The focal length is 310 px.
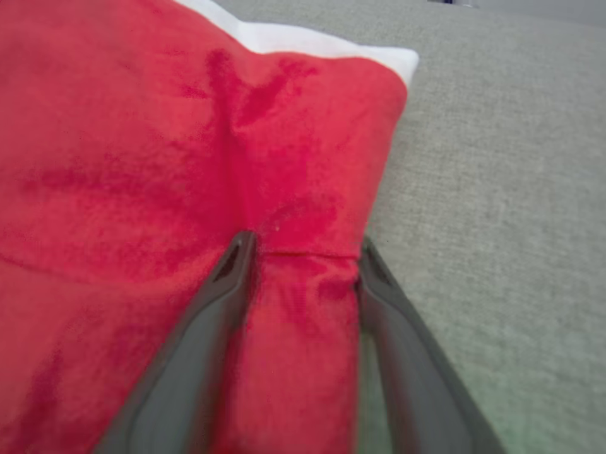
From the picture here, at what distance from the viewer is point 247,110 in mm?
108

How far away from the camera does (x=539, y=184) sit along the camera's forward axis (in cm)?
10.6

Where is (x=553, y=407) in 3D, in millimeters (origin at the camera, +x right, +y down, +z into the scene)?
(61, 44, 74)

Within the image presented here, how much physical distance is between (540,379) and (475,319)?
0.066ft

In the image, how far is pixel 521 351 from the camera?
3.15 inches

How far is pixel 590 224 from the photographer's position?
0.097 metres

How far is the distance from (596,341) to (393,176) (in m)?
0.074

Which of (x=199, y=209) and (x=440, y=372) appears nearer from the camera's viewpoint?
(x=440, y=372)

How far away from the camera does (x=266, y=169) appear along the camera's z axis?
0.100 meters

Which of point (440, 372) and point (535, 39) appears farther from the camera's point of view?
point (535, 39)

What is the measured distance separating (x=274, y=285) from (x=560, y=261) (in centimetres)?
8.6

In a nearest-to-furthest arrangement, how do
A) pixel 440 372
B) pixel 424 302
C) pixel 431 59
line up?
pixel 440 372, pixel 424 302, pixel 431 59

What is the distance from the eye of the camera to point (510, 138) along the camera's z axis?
0.117 metres

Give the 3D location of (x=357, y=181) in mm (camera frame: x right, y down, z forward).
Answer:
(16, -14, 93)

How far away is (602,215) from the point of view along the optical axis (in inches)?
3.90

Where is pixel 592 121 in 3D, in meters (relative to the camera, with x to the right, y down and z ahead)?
(0.119, -0.044, 0.122)

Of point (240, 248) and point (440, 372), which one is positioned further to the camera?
point (240, 248)

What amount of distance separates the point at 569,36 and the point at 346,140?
0.542 feet

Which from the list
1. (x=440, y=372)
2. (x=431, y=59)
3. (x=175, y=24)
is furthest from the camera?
(x=431, y=59)

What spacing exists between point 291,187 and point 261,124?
26 millimetres

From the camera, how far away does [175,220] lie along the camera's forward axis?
0.097 meters

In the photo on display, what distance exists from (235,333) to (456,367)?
0.189ft

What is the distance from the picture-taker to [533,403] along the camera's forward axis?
7.4 centimetres
